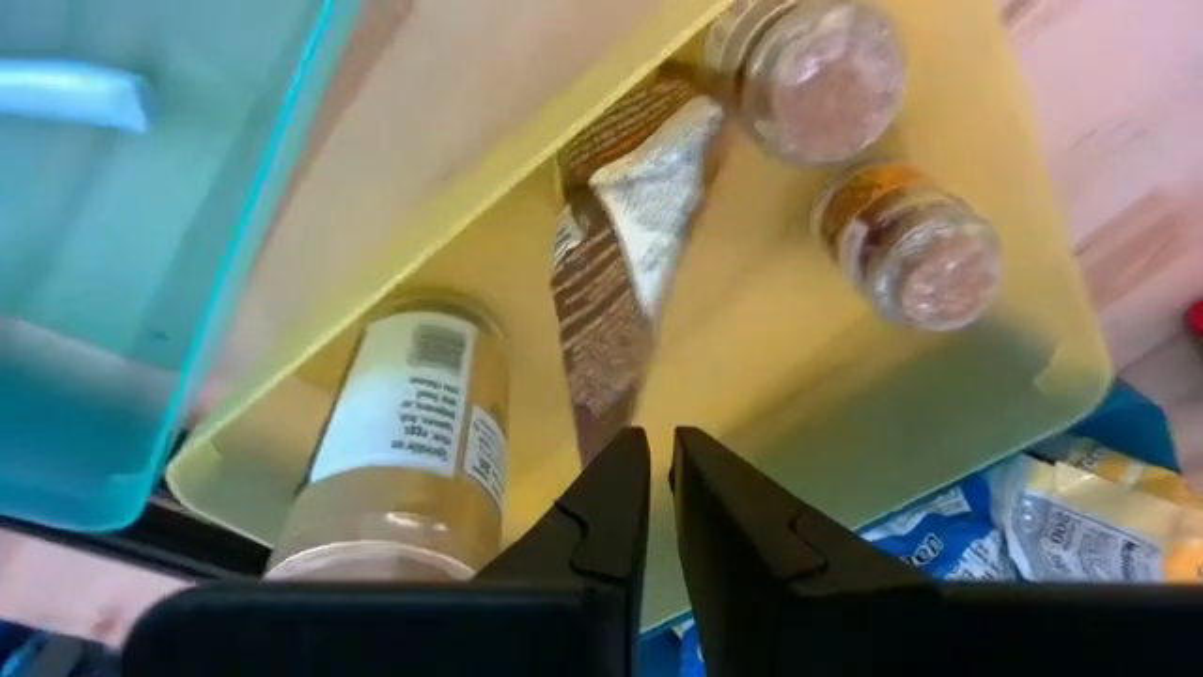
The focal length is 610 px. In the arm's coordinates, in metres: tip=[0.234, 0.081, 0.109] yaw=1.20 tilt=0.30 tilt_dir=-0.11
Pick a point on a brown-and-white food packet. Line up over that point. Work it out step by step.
Brown-and-white food packet: at (621, 264)
Going straight down, the gripper lands at: (643, 354)
Gap right in the picture ≈ -0.003 m
Gap up in the picture ≈ 0.014 m
Picture right, in the arm's axes = (cos(yaw), sin(yaw)) = (cos(1.20), sin(1.20)) = (0.362, 0.932)
Picture up, in the arm's axes = (-sin(yaw), cos(yaw)) = (-0.932, 0.362)
Move = gap right × picture right + gap up × picture up = -0.003 × (0.362, 0.932) + 0.014 × (-0.932, 0.362) = (-0.014, 0.002) m
Goal = tip + move = (0.234, 0.081) + (-0.014, 0.002) = (0.220, 0.083) m
Distance to move = √((-0.014)² + 0.002²) = 0.014 m
Already lined up (within 0.02 m)? 0.014 < 0.02, so yes
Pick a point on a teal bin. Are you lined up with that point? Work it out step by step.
Teal bin: at (130, 245)
Going straight down, the gripper lands at: (643, 354)
Gap right in the picture ≈ -0.166 m
Gap up in the picture ≈ -0.014 m (measured in the arm's xy plane; from this camera angle, the point appears above the landing spot)
Picture right, in the arm's axes = (cos(yaw), sin(yaw)) = (cos(1.20), sin(1.20)) = (0.362, 0.932)
Picture up, in the arm's axes = (-sin(yaw), cos(yaw)) = (-0.932, 0.362)
Move = gap right × picture right + gap up × picture up = -0.166 × (0.362, 0.932) + (-0.014) × (-0.932, 0.362) = (-0.047, -0.160) m
Goal = tip + move = (0.234, 0.081) + (-0.047, -0.160) = (0.187, -0.079) m
Distance to move = √((-0.047)² + (-0.160)²) = 0.167 m
Lined up (within 0.02 m)? 0.167 ≥ 0.02, so no
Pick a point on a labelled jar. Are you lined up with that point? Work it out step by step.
Labelled jar: at (393, 442)
Going straight down, the gripper lands at: (643, 354)
Gap right in the picture ≈ -0.065 m
Gap up in the picture ≈ -0.038 m
Picture right, in the arm's axes = (cos(yaw), sin(yaw)) = (cos(1.20), sin(1.20)) = (0.362, 0.932)
Picture up, in the arm's axes = (-sin(yaw), cos(yaw)) = (-0.932, 0.362)
Move = gap right × picture right + gap up × picture up = -0.065 × (0.362, 0.932) + (-0.038) × (-0.932, 0.362) = (0.012, -0.074) m
Goal = tip + move = (0.234, 0.081) + (0.012, -0.074) = (0.246, 0.007) m
Distance to move = √(0.012² + (-0.074)²) = 0.075 m
Lined up (within 0.02 m)? 0.075 ≥ 0.02, so no
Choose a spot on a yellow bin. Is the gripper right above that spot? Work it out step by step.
Yellow bin: at (978, 424)
Going straight down, the gripper lands at: (643, 354)
Gap right in the picture ≈ 0.132 m
Gap up in the picture ≈ -0.076 m
Picture right, in the arm's axes = (cos(yaw), sin(yaw)) = (cos(1.20), sin(1.20)) = (0.362, 0.932)
Picture up, in the arm's axes = (-sin(yaw), cos(yaw)) = (-0.932, 0.362)
Move = gap right × picture right + gap up × picture up = 0.132 × (0.362, 0.932) + (-0.076) × (-0.932, 0.362) = (0.119, 0.096) m
Goal = tip + move = (0.234, 0.081) + (0.119, 0.096) = (0.353, 0.177) m
Distance to move = √(0.119² + 0.096²) = 0.153 m
Lined up (within 0.02 m)? 0.153 ≥ 0.02, so no
